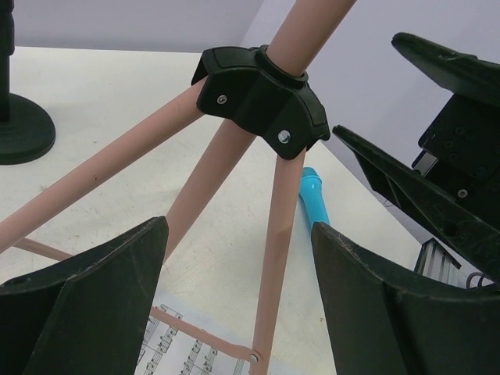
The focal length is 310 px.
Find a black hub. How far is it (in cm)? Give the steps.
Pixel: (262, 94)
Endpoints: (200, 59), (329, 133)
Size in the image = √((329 − 200)² + (133 − 59)²) = 149 px
Real size ≈ 6.4 cm
Distance = focal length × real size ÷ size in the image = 310 × 6.4 ÷ 149 = 13.3 cm
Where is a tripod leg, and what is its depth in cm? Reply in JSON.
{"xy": [278, 250], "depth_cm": 16.4}
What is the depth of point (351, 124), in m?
0.78
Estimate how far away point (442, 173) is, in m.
0.20
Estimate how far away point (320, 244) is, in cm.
13.1
